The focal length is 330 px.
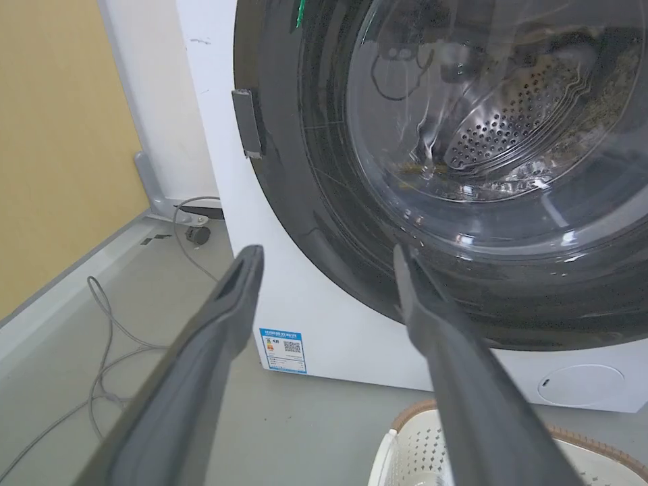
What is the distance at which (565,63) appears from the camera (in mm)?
284

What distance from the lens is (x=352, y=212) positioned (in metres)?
0.349

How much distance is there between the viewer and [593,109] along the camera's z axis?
29.7 centimetres

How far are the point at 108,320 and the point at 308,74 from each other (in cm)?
75.8

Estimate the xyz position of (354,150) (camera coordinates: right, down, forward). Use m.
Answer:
(0.030, -0.095, 0.339)

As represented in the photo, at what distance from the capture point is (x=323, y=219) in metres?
0.348

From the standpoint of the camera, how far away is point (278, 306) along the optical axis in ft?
1.582

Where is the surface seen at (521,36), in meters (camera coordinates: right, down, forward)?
(0.176, -0.185, 0.277)

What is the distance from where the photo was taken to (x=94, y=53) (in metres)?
0.778

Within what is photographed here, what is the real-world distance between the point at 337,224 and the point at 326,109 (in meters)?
0.116

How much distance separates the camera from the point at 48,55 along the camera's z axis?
679 millimetres

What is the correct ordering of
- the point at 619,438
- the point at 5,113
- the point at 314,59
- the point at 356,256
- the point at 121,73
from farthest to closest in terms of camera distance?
1. the point at 121,73
2. the point at 5,113
3. the point at 619,438
4. the point at 356,256
5. the point at 314,59

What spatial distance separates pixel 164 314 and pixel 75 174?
400 millimetres

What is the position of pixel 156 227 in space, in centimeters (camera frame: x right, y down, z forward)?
(-54.4, -5.1, 108.5)

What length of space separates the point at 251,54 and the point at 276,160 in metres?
0.092

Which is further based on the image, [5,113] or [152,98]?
[152,98]

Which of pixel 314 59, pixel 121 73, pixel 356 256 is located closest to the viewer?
pixel 314 59

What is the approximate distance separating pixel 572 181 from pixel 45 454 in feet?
2.772

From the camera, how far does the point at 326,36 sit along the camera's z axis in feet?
0.879

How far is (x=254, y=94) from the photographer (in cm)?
27.9

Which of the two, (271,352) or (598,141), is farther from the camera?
(271,352)

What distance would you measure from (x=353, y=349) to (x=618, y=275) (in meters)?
0.343
